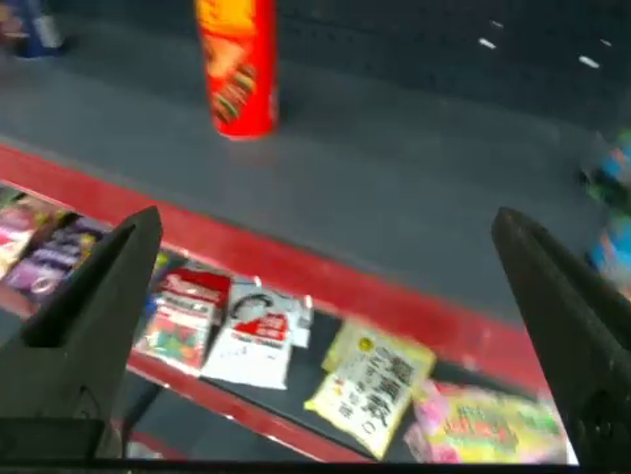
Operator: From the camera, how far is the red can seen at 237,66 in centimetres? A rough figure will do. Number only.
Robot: 38
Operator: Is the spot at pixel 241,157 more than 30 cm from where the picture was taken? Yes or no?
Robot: Yes
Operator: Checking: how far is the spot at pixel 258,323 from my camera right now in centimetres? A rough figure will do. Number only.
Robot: 72
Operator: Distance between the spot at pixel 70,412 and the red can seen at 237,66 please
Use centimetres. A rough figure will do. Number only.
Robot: 35
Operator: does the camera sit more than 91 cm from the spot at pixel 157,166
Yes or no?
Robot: No
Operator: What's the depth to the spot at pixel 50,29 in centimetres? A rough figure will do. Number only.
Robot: 54
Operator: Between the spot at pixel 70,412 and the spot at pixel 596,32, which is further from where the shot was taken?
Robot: spot at pixel 596,32
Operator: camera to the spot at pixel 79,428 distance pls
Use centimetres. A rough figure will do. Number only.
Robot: 6
